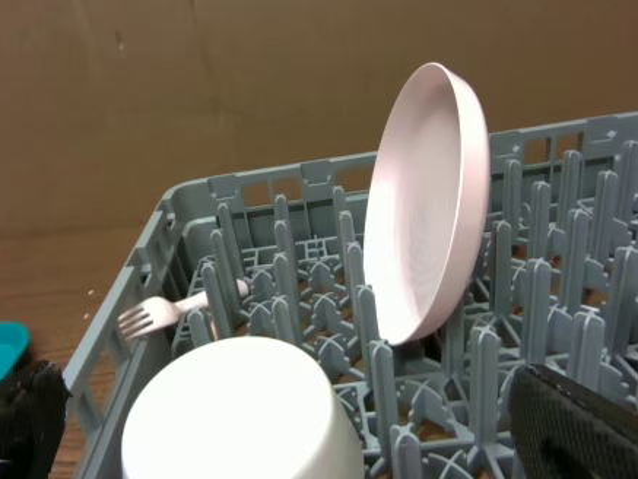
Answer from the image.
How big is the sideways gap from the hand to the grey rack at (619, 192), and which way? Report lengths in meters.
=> Right by 0.288m.
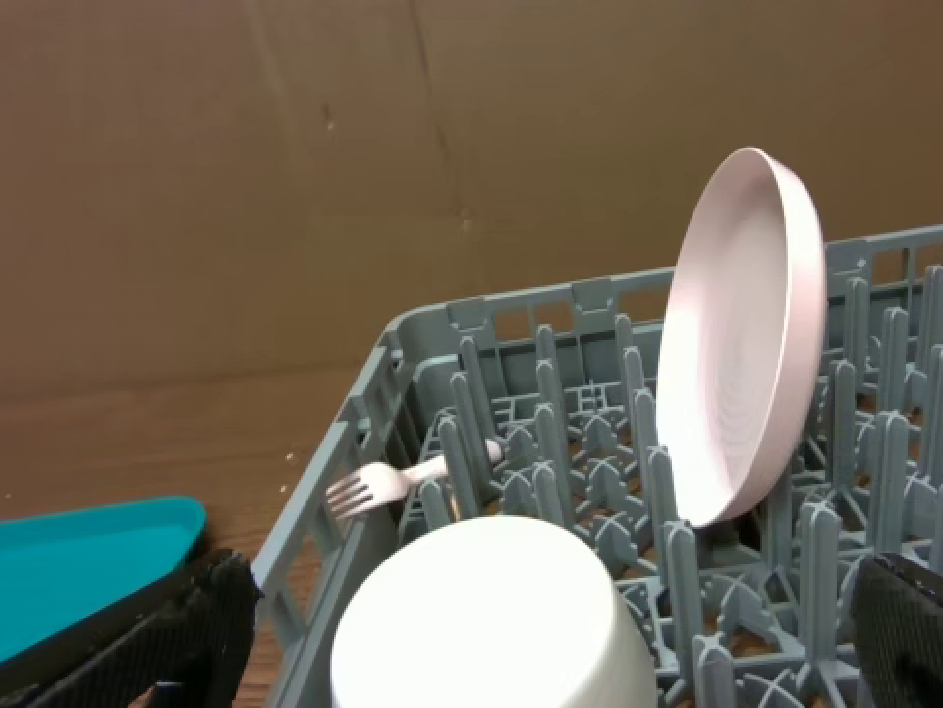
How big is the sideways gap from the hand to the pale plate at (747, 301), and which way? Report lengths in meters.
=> Right by 0.102m.
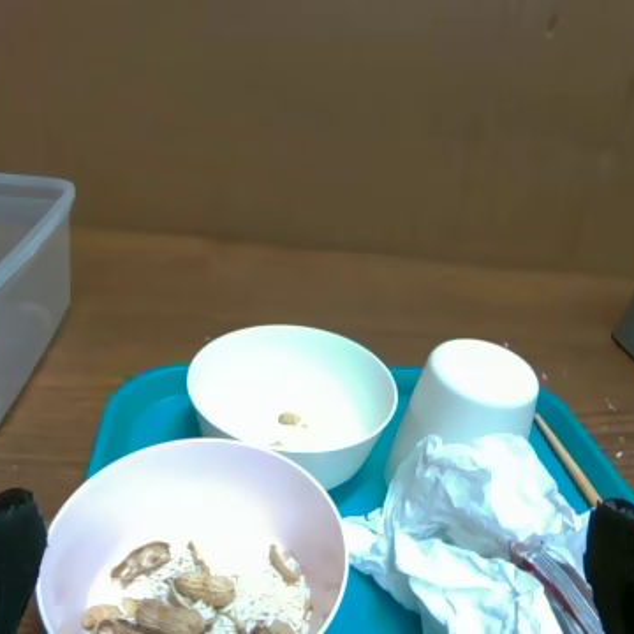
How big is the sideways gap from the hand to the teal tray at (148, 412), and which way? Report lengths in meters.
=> Left by 0.105m.
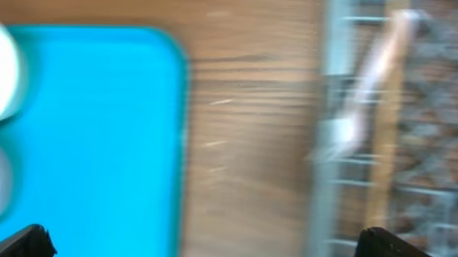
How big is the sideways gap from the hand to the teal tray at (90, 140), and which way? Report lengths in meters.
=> Left by 0.123m.
